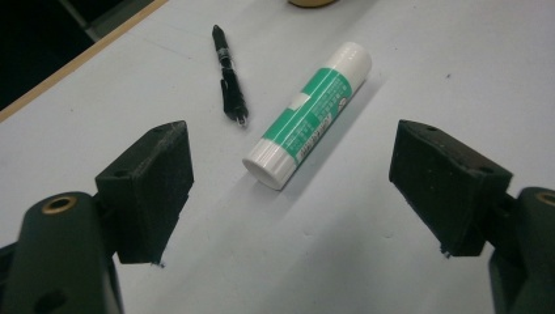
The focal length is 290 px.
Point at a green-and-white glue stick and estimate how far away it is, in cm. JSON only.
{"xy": [308, 114], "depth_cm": 15.0}
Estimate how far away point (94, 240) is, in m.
0.058
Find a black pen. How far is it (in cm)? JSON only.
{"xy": [229, 75], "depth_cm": 21.7}
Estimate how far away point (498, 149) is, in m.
0.133
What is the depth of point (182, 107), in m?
0.225
